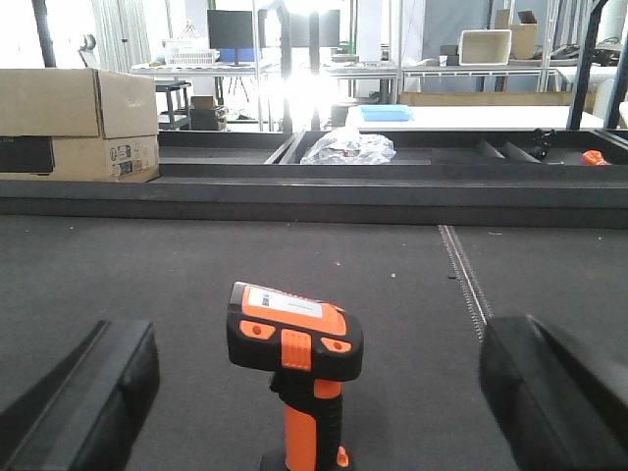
**How much farther off is the blue tray @ (386, 113) than the scanner gun @ (293, 353) in millimeters? Digits only.**
1925

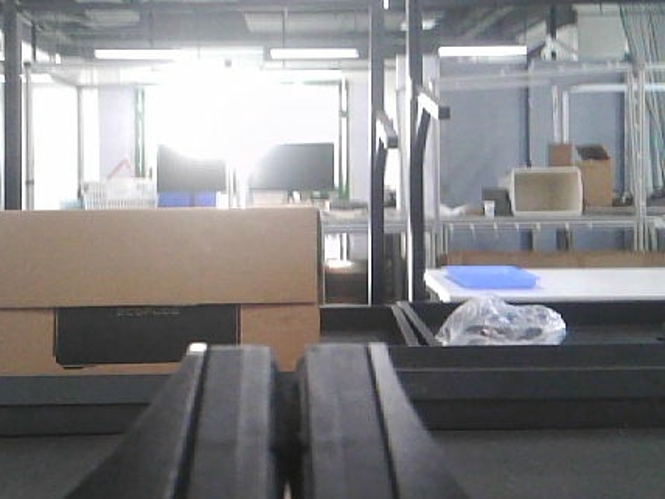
**How much farther off is the surface at (623, 293) than the surface at (89, 412) in millimeters? Digits only.**
1289

